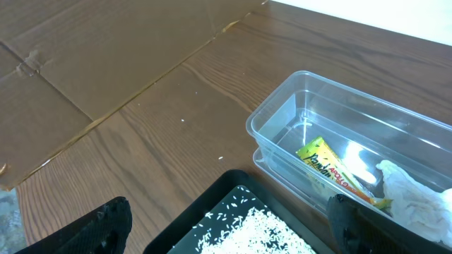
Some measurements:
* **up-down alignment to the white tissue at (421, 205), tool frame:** 0.128 metres down.
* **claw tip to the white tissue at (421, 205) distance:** 0.291 metres.
